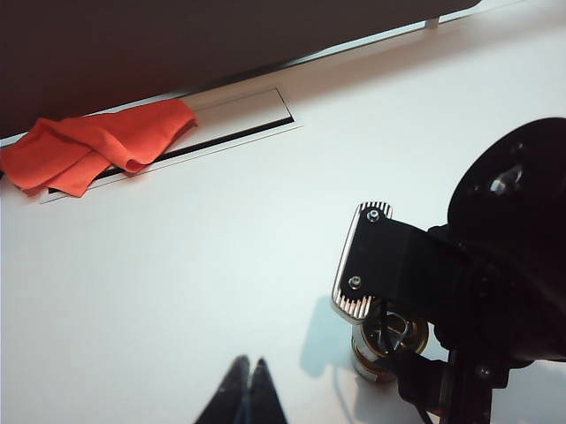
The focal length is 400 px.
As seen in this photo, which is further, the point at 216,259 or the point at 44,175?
the point at 44,175

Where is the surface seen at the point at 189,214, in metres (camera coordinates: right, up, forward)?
(-0.134, -0.001, 0.535)

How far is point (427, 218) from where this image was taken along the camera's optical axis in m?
0.493

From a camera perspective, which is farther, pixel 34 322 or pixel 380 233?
pixel 34 322

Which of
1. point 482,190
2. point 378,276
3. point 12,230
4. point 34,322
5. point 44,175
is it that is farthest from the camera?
point 44,175

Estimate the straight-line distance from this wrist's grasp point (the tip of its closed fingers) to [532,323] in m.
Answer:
0.173

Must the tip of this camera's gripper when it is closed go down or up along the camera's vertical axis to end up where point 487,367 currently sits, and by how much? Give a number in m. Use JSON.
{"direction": "down", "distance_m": 0.052}

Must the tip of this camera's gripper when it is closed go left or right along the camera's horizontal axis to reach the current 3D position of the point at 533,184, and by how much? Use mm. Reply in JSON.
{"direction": "right", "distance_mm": 100}

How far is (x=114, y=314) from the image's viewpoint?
0.456 metres

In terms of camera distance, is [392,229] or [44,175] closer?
[392,229]

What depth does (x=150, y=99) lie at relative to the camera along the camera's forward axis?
2.211ft

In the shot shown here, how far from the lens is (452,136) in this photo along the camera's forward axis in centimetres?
57.4

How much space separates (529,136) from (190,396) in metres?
0.370

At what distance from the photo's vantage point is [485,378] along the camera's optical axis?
23.6 cm

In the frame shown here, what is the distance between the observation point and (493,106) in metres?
0.603

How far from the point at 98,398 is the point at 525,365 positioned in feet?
1.247

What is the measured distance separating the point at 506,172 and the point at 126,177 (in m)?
0.537

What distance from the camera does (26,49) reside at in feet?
1.775

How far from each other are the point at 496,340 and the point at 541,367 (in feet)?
0.679

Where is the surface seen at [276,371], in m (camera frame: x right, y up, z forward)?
(-0.014, -0.158, 0.401)

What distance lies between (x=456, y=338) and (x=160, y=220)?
1.328 feet

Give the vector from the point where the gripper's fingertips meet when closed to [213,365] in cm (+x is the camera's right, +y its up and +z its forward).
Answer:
(-6.9, -11.7, 31.6)

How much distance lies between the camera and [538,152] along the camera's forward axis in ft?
0.491

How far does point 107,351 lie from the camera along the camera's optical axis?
1.412 feet

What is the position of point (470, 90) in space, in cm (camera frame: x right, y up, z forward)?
(28.1, 19.2, 63.1)

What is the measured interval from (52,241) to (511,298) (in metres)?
0.531

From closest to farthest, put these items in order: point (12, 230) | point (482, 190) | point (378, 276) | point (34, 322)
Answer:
point (482, 190), point (378, 276), point (34, 322), point (12, 230)
